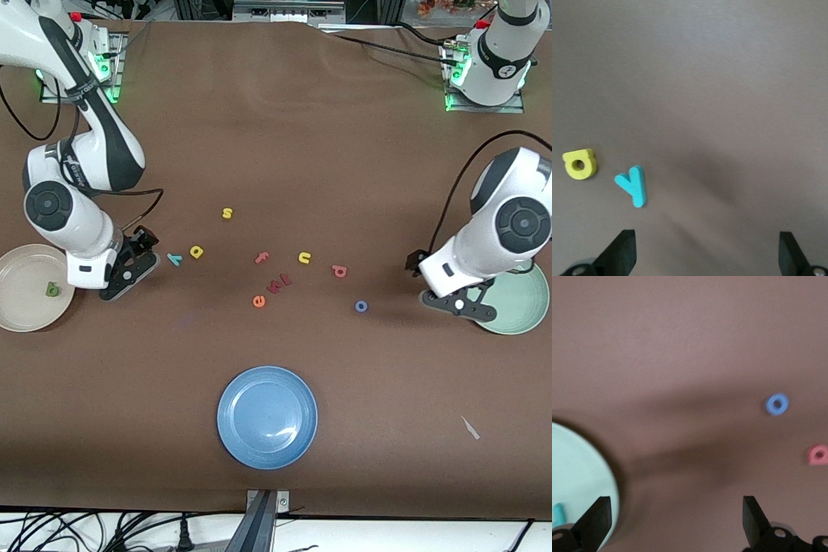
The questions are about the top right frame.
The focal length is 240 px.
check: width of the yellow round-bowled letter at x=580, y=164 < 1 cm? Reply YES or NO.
NO

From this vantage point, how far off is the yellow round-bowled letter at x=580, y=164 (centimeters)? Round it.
21 cm

